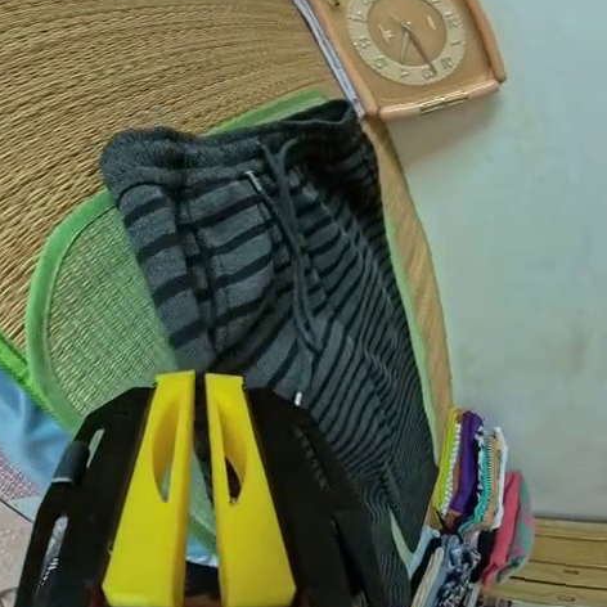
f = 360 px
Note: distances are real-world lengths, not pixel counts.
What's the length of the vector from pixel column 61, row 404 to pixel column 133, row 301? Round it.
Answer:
Roughly 3 in.
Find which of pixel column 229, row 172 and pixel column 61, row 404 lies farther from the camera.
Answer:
Pixel column 229, row 172 is the more distant one.
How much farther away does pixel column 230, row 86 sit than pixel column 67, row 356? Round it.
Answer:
Pixel column 230, row 86 is 8 in farther back.
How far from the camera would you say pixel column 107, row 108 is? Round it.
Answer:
It's 9 in away.
